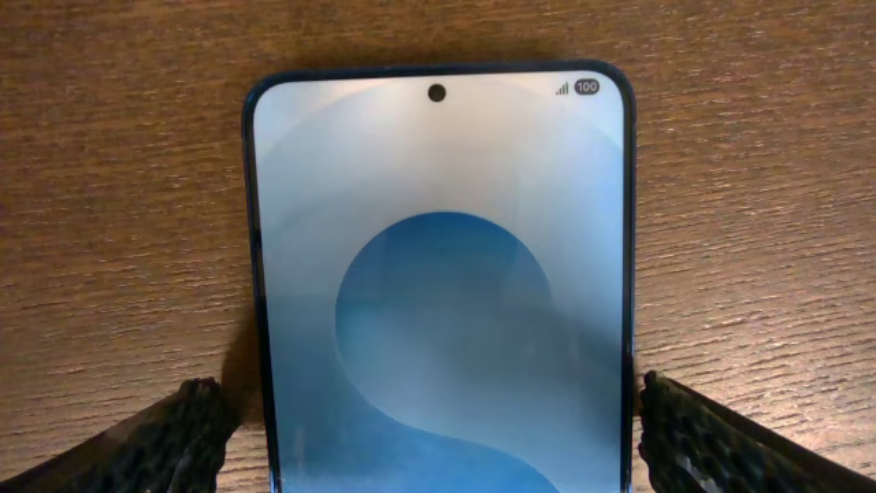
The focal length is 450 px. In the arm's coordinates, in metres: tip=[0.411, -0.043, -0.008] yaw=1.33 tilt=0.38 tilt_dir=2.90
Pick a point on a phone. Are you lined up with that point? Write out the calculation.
Phone: pixel (440, 175)
Where the gripper would land: (434, 404)
Error right in the image ≈ 0.001 m
Error up in the image ≈ 0.048 m
Image right, in the arm's axes = (cos(yaw), sin(yaw)) = (cos(1.33), sin(1.33)) = (0.238, 0.971)
Image up, in the arm's axes = (-sin(yaw), cos(yaw)) = (-0.971, 0.238)
Move = error right × image right + error up × image up = 0.001 × (0.238, 0.971) + 0.048 × (-0.971, 0.238) = (-0.046, 0.012) m
Goal = tip + move = (0.411, -0.043) + (-0.046, 0.012) = (0.365, -0.031) m
Distance to move = √((-0.046)² + 0.012²) = 0.048 m
Lined up (within 0.02 m)? 0.048 ≥ 0.02, so no
